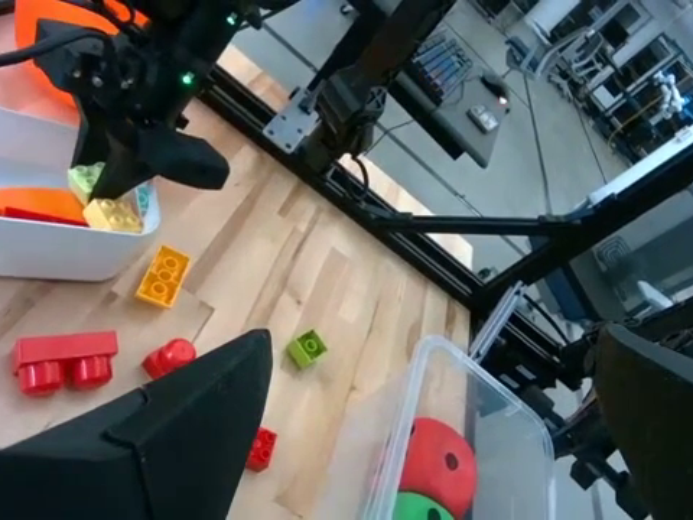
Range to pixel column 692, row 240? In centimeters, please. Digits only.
194.2

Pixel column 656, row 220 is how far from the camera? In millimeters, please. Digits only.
2145

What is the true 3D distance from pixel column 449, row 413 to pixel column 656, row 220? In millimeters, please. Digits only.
2192

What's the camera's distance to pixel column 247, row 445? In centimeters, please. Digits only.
9.5

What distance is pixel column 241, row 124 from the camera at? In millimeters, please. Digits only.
674

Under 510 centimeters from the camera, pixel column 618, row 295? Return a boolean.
True

